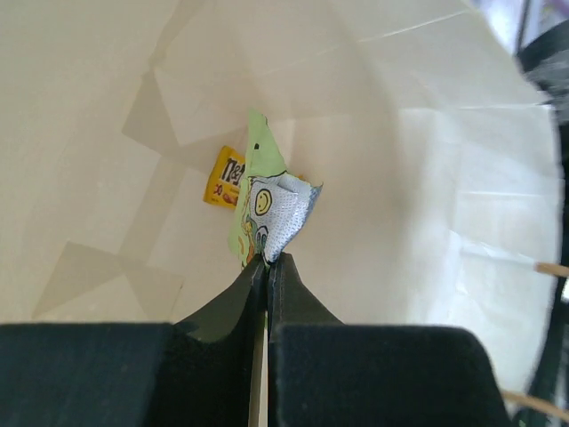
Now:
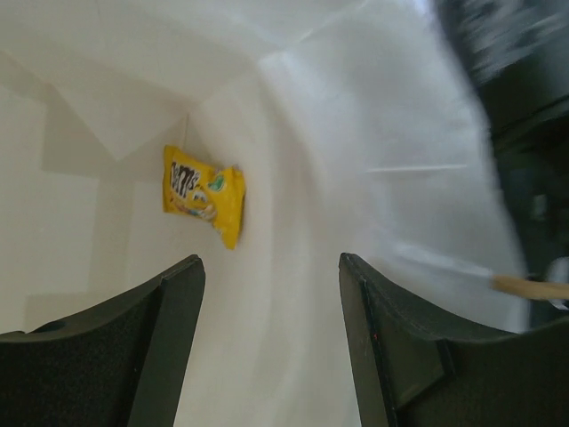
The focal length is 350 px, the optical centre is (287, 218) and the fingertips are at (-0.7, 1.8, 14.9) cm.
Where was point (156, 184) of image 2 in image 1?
[203, 175]
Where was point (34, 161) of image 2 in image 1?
[118, 124]
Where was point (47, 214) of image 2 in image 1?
[108, 172]
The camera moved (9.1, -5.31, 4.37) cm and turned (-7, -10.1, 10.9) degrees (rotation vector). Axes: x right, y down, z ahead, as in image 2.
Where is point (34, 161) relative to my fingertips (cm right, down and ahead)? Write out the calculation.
In image 1: (118, 124)
Lens distortion: small
Without the rotation = (118, 124) rotated by (7, 10.1, -10.9) degrees = (166, 112)
Shift in x = 166 - 34 = 132 px
Pixels from centre = 166 - 287 = -121 px
Depth = (focal length × move right - pixels from centre × move ahead) / shift = (350 × 9.1 - (-121) × 4.37) / 132 = (3185 - (-528.77)) / 132 = 3713.77 / 132 = 28.1 cm
Right of the camera ≈ -20.7 cm
Down from the camera ≈ -4.6 cm
Offset = (right, down, depth) - fingertips = (-20.7, -4.6, 28.1) - (-0.7, 1.8, 14.9) = (-20.0, -6.4, 13.2) cm
Between the fingers? no
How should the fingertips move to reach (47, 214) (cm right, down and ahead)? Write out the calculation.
In image 1: (108, 172)
Lens distortion: small
Without the rotation = (108, 172) rotated by (7, 10.1, -10.9) degrees = (169, 160)
Shift in x = 169 - 47 = 122 px
Pixels from centre = 169 - 287 = -118 px
Depth = (focal length × move right - pixels from centre × move ahead) / shift = (350 × 9.1 - (-118) × 4.37) / 122 = (3185 - (-515.66)) / 122 = 3700.66 / 122 = 30.3 cm
Right of the camera ≈ -21.1 cm
Down from the camera ≈ -0.3 cm
Offset = (right, down, depth) - fingertips = (-21.1, -0.3, 30.3) - (-0.7, 1.8, 14.9) = (-20.4, -2.1, 15.4) cm
Between the fingers? no
